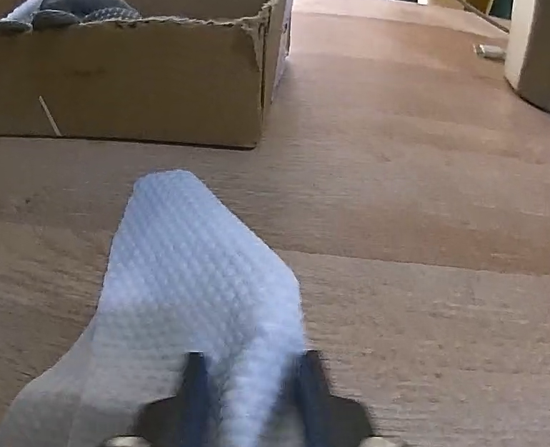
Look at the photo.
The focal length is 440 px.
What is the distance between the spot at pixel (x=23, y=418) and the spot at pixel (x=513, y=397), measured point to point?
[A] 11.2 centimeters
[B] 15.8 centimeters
[B]
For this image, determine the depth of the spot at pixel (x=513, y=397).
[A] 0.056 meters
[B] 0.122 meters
[B]
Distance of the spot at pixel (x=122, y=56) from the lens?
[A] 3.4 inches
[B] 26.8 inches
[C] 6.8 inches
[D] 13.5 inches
[C]
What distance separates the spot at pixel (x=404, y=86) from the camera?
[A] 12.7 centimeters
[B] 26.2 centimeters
[B]
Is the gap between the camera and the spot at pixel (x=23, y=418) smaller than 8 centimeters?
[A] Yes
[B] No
[B]
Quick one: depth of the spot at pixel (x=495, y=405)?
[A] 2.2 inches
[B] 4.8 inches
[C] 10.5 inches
[B]
